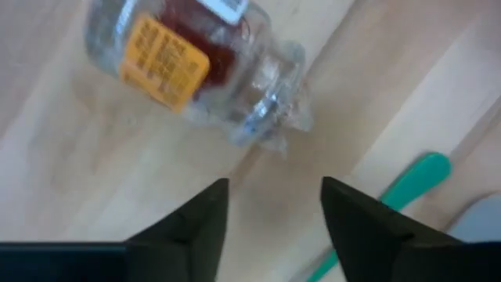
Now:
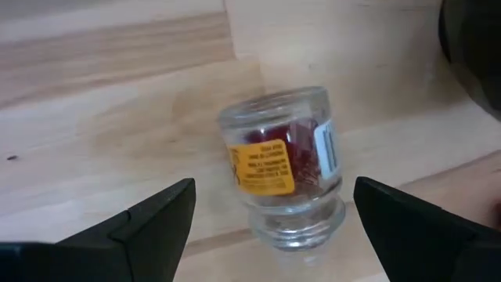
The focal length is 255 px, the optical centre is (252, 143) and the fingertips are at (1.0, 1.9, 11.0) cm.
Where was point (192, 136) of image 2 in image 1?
[120, 109]
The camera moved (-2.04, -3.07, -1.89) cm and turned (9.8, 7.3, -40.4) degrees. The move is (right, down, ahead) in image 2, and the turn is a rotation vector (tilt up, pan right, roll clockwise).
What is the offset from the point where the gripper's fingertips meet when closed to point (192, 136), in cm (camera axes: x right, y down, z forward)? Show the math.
Same point in image 1: (120, 109)
Lens distortion: small
Without the rotation = (120, 109) rotated by (-9.8, -7.3, 40.4) degrees = (126, 58)
Disparity in y = 58 − 136 = -78 px
Pixels from centre = 58 − 143 = -85 px
Depth = (focal length × move down − pixels from centre × move ahead) / disparity = (255 × (-3.07) − (-85) × (-1.89)) / (-78) = (-782.85 − 160.65) / (-78) = -943.5 / (-78) = 12.1 cm
Right of the camera = (x − centre x) × depth / focal length = (192 − 252) × 12.1 / 255 = -2.8 cm
Down from the camera = (y − centre y) × depth / focal length = (136 − 143) × 12.1 / 255 = -0.3 cm
From the fingertips = (right, down, depth) − fingertips = (-2.8, -0.3, 12.1) − (1.0, 1.9, 11.0) = (-3.8, -2.2, 1.1) cm
Would the fingertips close on that exact spot? no
